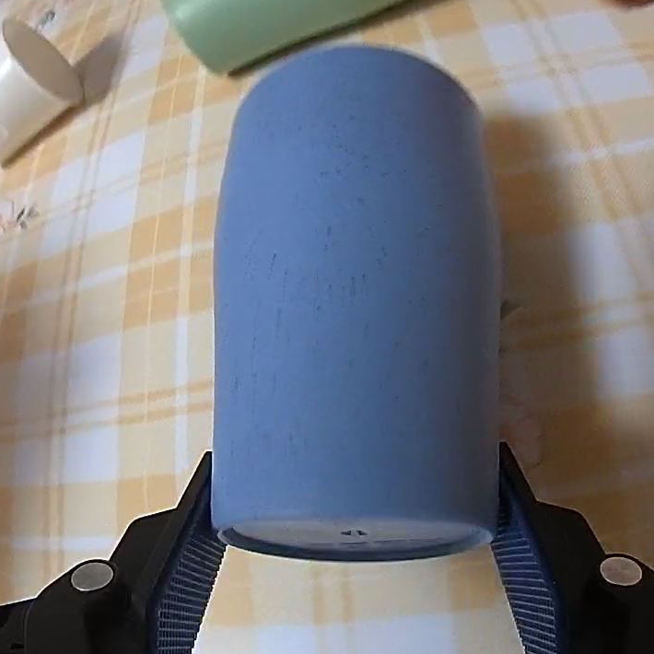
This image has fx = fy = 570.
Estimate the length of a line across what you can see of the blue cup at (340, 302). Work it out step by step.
Physical span: about 5.5 cm
Edges: (215, 301), (499, 304)
Span in pixels = sqrt((499 - 215)^2 + (304 - 301)^2) = 284 px
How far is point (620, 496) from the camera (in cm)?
13.2
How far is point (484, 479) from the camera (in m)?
0.095
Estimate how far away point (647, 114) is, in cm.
17.1
